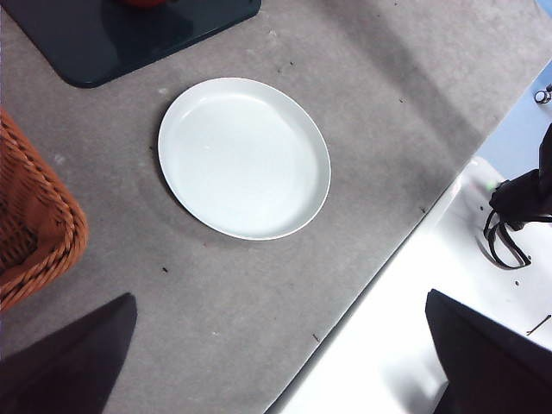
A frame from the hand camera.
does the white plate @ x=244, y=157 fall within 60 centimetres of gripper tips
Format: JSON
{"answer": true}
